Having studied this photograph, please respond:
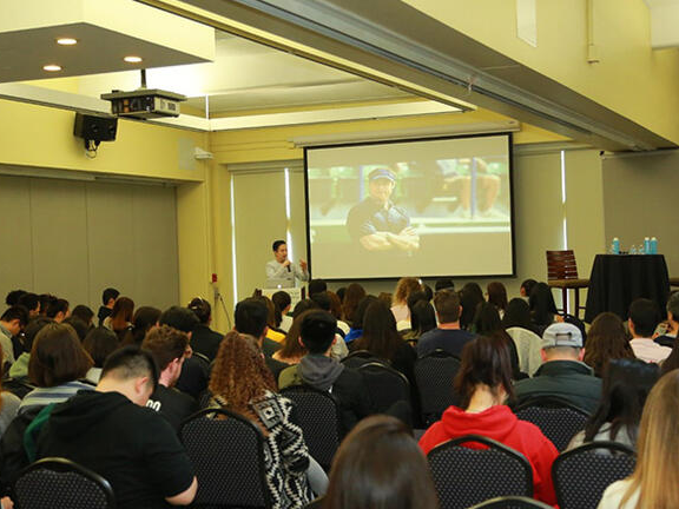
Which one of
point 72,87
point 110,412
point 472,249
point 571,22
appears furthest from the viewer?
point 472,249

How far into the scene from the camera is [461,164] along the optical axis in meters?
13.2

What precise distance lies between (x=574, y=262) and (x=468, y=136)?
258cm

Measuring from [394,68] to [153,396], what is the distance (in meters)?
3.37

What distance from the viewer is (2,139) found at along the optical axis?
10.9 m

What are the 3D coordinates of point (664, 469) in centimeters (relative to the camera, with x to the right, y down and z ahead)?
(66, 44, 192)

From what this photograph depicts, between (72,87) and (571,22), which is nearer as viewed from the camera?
(571,22)

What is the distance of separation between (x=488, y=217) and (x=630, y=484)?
36.7 ft

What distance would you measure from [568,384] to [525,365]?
2.72 meters

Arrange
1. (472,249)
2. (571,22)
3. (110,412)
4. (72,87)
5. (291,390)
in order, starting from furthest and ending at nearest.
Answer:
(472,249) → (72,87) → (571,22) → (291,390) → (110,412)

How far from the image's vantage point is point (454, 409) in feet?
10.3

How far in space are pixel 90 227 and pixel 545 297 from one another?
721 cm

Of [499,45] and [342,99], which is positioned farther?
[342,99]

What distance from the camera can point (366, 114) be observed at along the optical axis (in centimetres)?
1159

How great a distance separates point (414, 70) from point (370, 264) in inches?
299

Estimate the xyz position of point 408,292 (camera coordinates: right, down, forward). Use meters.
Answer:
(0.59, 0.33, 8.10)

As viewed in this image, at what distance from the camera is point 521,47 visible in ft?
21.3

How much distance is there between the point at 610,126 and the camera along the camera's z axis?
32.0ft

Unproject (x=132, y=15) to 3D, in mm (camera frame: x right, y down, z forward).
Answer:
(-1385, -1600, 6418)

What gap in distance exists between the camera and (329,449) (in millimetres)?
4306

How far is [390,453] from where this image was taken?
5.14ft

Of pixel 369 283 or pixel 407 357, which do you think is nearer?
pixel 407 357

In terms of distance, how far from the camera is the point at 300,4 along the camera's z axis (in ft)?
15.7
